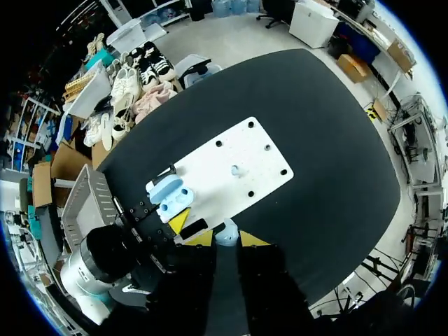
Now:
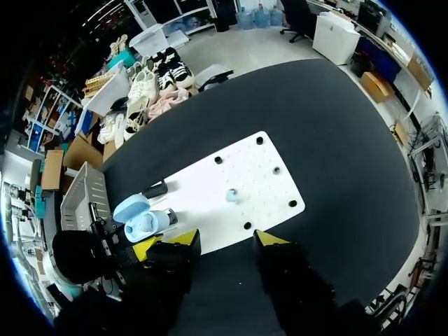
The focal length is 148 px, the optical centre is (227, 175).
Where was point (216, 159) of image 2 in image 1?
[217, 142]
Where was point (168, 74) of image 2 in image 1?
[150, 69]
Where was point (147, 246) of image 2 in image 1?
[182, 220]
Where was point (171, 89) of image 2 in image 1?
[154, 83]
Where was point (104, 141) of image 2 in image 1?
[91, 144]
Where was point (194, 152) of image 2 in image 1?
[195, 139]
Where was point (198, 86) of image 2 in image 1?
[178, 77]
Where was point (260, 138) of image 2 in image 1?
[251, 123]
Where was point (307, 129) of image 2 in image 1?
[289, 112]
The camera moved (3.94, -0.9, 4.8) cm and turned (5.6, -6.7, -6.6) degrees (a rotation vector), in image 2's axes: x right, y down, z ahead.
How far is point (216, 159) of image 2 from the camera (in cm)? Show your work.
Match in image 1: (217, 142)
Lens distortion: small
With the camera's turn undone = (217, 142) rotated by (-5.6, 6.7, 6.6) degrees = (237, 157)
Parallax in x = 237 - 216 = 21 px
Pixels from centre = 237 - 227 = 10 px
Depth = (focal length × move right - pixels from centre × move ahead) / parallax = (148 × 3.94 - 10 × 4.8) / 21 = (583.12 - 48) / 21 = 535.12 / 21 = 25.5 cm
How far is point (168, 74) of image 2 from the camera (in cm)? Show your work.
Match in image 1: (150, 69)
Lens distortion: too large to triangulate
Depth ≈ 62.3 cm
